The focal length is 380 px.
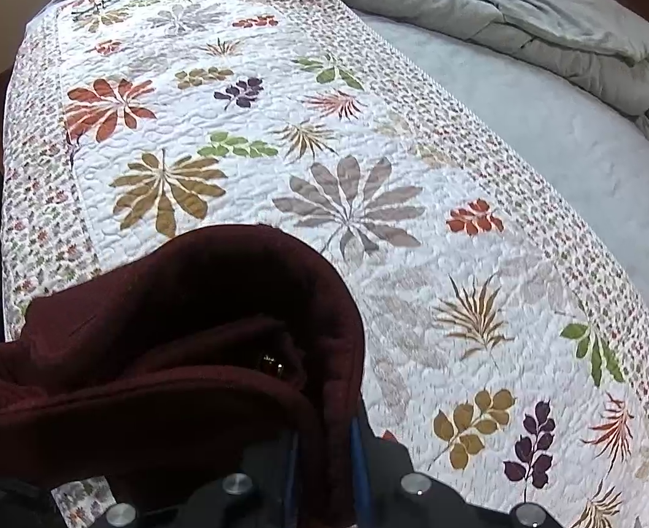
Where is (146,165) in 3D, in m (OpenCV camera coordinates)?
(-0.217, -0.128, 0.420)

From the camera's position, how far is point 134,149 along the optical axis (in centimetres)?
43.2

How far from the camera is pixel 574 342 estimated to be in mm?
379

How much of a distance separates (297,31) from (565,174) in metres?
0.59

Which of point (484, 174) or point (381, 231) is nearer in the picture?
point (381, 231)

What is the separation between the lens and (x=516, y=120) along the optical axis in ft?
2.18

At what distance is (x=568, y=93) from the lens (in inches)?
31.91

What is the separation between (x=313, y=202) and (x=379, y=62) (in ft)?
1.41

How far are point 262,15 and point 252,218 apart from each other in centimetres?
58.0

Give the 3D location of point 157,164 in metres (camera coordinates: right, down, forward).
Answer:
(-0.204, -0.129, 0.426)

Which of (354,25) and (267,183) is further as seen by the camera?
(354,25)

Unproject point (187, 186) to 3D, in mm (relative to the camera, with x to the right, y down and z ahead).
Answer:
(-157, -92, 411)

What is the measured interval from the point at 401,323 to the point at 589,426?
0.26 metres

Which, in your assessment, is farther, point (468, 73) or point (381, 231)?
point (468, 73)

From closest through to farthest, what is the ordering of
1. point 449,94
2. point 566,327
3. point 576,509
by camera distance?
point 576,509 < point 566,327 < point 449,94

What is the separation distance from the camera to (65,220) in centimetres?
36.6

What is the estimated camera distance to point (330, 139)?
50.8 centimetres

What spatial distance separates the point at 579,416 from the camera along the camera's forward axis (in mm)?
327

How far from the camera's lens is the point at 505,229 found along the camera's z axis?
0.46m

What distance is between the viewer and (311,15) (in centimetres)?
72.4

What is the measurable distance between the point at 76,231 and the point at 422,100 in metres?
0.58

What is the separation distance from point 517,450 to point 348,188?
1.148ft

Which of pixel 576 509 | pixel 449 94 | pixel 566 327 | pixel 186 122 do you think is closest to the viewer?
pixel 576 509
